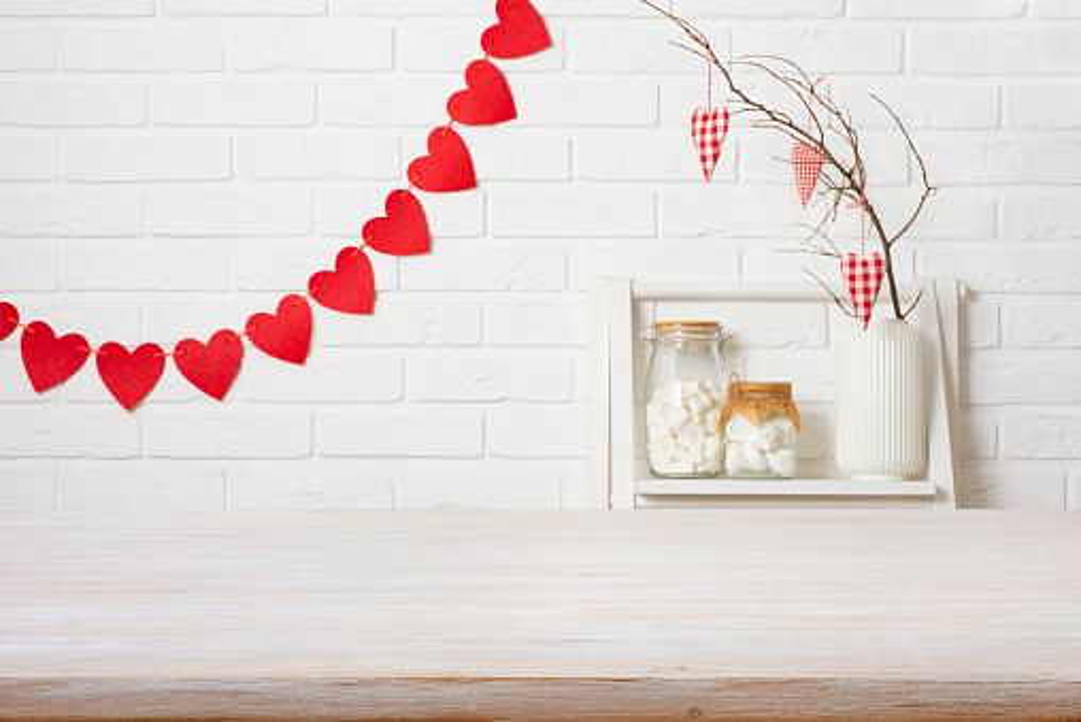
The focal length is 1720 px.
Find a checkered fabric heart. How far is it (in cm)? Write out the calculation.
Position in the image: (862, 284)
Edges: (862, 258), (865, 329)
Span in pixels = √((865 − 862)² + (329 − 258)²) = 71 px
Real span ≈ 8.9 cm
Distance from the camera = focal length × real span ÷ span in pixels = 1720 × 8.9 ÷ 71 = 215.6 cm
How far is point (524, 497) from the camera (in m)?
2.339
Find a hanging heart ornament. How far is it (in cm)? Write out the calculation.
Position in the image: (709, 137)
Edges: (707, 182), (713, 109)
Span in pixels = √((713 − 707)² + (182 − 109)²) = 73 px
Real span ≈ 9.5 cm
Distance from the camera = focal length × real span ÷ span in pixels = 1720 × 9.5 ÷ 73 = 223.8 cm
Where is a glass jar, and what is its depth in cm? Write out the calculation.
Position in the image: (684, 399)
Edges: (684, 322), (684, 478)
Span in pixels = 478 − 322 = 156 px
Real span ≈ 19.8 cm
Distance from the camera = focal length × real span ÷ span in pixels = 1720 × 19.8 ÷ 156 = 218.3 cm
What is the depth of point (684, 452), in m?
2.182
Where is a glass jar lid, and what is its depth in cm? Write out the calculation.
Position in the image: (684, 331)
Edges: (643, 333), (720, 331)
Span in pixels = √((720 − 643)² + (333 − 331)²) = 77 px
Real span ≈ 9.9 cm
Distance from the camera = focal length × real span ÷ span in pixels = 1720 × 9.9 ÷ 77 = 221.1 cm
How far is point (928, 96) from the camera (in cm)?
233.9
